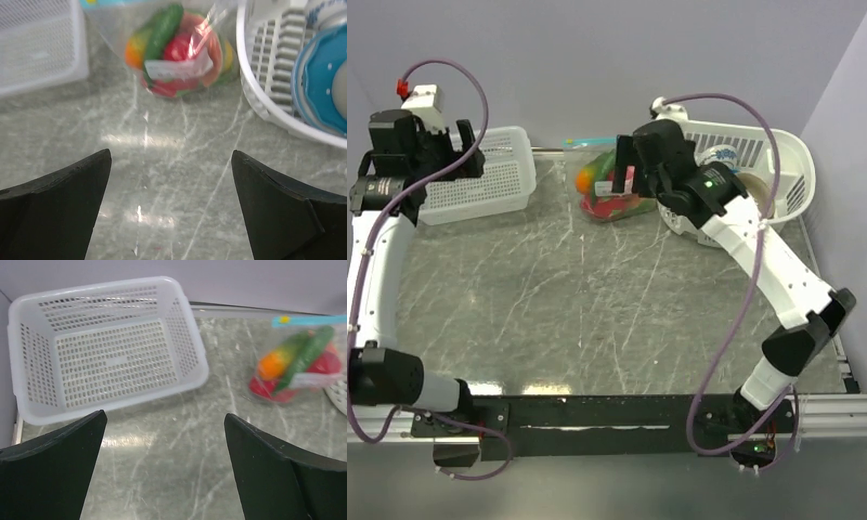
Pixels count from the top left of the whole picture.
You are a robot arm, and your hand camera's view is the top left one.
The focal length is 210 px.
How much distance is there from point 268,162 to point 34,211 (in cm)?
44.2

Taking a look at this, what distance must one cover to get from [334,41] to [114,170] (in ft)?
1.640

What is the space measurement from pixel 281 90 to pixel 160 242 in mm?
404

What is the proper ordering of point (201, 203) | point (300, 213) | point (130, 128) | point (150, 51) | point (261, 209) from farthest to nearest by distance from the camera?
1. point (130, 128)
2. point (201, 203)
3. point (150, 51)
4. point (261, 209)
5. point (300, 213)

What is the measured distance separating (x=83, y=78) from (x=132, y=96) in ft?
0.456

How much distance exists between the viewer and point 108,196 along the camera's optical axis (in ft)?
1.598

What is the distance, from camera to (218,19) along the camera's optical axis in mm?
349

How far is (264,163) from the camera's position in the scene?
0.444 meters

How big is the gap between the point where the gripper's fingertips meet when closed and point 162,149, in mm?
335

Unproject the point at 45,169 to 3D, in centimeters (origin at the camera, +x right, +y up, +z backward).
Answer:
(-32.7, -10.0, -52.2)

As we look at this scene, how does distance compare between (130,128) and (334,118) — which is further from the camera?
(130,128)

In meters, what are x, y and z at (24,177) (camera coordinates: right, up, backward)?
(-0.383, -0.122, -0.528)

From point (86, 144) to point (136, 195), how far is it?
0.173 metres

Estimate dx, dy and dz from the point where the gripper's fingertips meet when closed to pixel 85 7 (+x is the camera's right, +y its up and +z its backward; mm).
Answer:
(-130, 197, -161)

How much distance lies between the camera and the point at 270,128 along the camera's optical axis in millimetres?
451

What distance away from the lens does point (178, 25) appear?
33.9 cm

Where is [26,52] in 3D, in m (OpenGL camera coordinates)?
(-0.414, 0.209, -0.579)

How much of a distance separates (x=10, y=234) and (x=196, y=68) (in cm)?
32.6

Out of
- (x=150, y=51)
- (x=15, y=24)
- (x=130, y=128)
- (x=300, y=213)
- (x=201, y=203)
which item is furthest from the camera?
(x=15, y=24)

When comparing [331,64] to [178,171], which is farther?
[178,171]

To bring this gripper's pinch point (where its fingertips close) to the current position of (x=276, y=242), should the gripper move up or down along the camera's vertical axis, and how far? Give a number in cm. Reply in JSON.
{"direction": "down", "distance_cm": 2.6}

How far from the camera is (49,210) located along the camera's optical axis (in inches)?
3.18

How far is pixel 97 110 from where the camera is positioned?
52.1cm

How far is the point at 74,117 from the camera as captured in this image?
52.9 cm

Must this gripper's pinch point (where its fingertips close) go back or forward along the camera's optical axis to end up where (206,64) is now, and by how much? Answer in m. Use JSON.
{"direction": "forward", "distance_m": 0.212}

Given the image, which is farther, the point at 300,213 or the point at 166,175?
the point at 166,175

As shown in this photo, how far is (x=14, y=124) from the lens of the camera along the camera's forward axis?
55.3 centimetres
